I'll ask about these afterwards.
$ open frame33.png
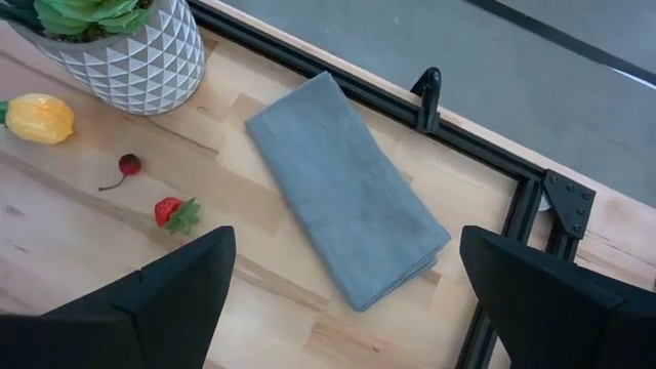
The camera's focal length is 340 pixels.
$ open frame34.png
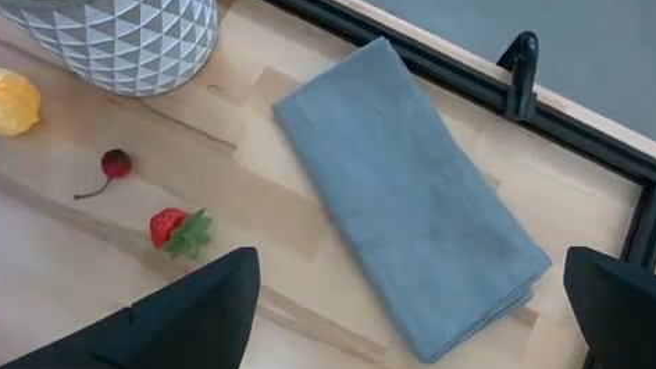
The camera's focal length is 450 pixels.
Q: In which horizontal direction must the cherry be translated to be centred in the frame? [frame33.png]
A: right
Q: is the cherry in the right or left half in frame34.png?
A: left
